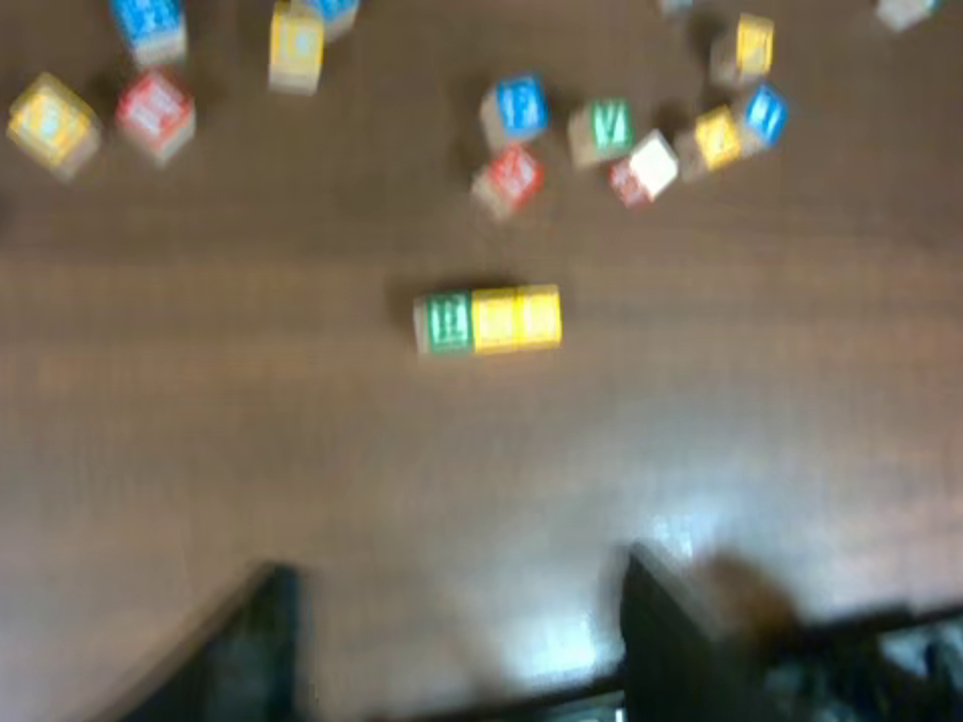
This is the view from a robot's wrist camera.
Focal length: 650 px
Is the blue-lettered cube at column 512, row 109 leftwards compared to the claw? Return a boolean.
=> False
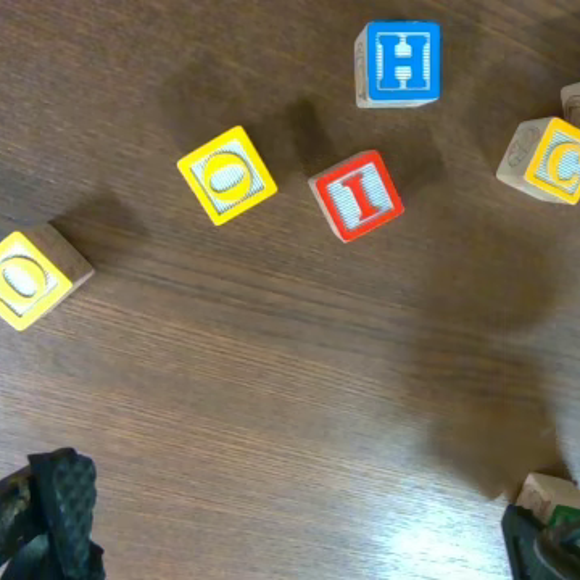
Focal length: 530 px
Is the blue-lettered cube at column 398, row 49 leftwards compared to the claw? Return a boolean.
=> False
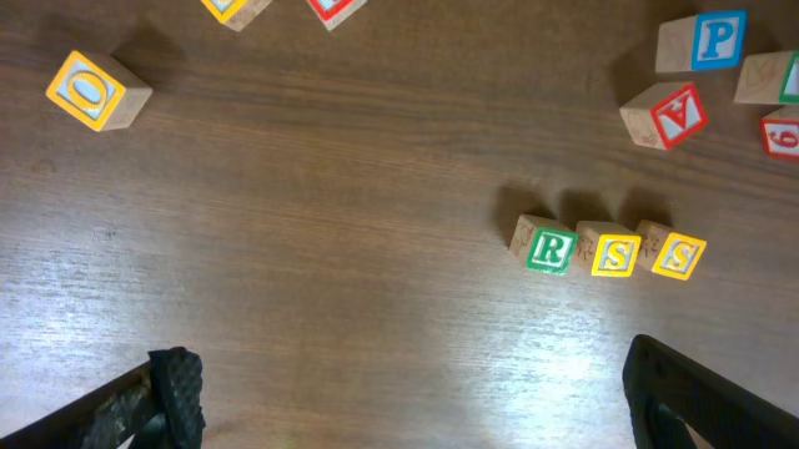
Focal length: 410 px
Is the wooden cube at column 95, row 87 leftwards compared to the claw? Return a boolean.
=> True
